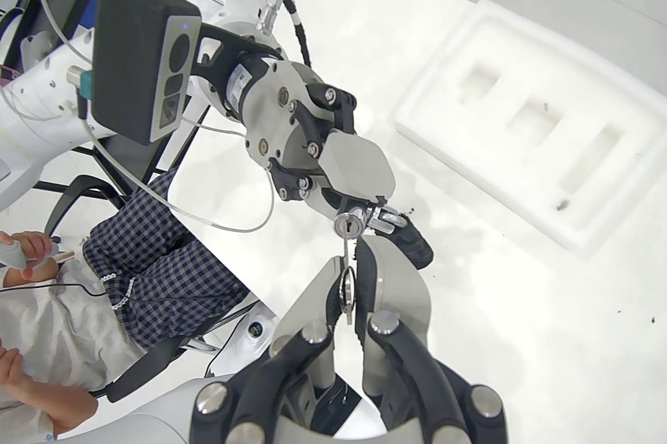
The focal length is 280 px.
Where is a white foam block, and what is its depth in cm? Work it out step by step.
Pixel: (532, 116)
Opposite edges: (488, 193), (588, 50)
Span in pixels = √((588 - 488)² + (193 - 50)²) = 174 px
Physical span ≈ 21.8 cm
Depth = focal length · physical span / span in pixels = 280 · 21.8 / 174 = 35.1 cm
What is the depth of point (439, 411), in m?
0.063
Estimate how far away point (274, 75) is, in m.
0.184
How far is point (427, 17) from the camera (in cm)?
40.6
